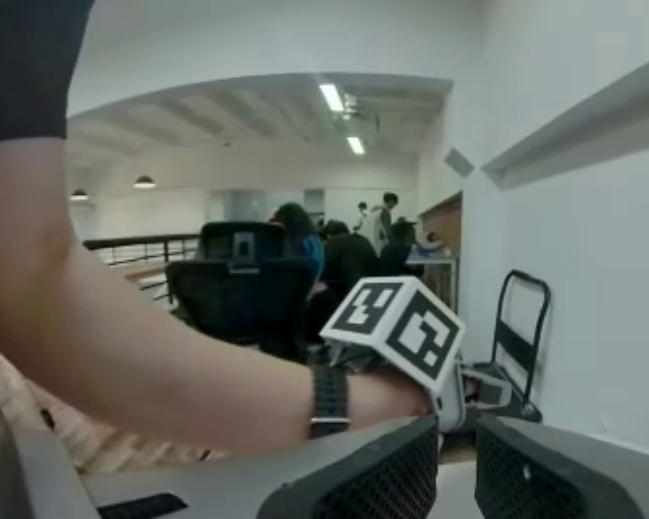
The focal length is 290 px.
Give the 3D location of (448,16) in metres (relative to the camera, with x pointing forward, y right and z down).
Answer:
(1.632, 0.686, -1.750)

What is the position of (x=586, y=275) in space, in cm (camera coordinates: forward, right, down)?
(72.8, 88.0, 4.8)

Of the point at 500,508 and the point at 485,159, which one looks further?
the point at 485,159

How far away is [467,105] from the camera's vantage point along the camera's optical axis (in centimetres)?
165.1

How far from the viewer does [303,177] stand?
18.272ft

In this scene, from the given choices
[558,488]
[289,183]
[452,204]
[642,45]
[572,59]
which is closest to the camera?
[558,488]

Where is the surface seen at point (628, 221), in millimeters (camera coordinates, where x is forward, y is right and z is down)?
(518, 828, -131)

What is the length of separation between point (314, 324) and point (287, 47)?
77.60 inches

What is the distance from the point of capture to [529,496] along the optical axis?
0.053 metres

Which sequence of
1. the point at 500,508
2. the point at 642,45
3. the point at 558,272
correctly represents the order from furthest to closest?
the point at 558,272, the point at 642,45, the point at 500,508

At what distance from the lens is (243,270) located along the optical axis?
1.135 metres

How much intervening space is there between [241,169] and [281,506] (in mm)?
6149

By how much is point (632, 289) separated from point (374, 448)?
3.004ft

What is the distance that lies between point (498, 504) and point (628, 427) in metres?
0.955

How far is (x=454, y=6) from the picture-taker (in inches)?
63.58

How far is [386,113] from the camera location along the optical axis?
14.460ft

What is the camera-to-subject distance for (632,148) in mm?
490

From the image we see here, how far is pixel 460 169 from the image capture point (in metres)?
1.860

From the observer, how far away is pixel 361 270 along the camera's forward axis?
2040 millimetres

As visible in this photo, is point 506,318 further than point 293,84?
No

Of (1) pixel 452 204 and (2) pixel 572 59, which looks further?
(1) pixel 452 204

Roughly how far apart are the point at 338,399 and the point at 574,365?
1104 mm

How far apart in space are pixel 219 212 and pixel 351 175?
8.422 ft
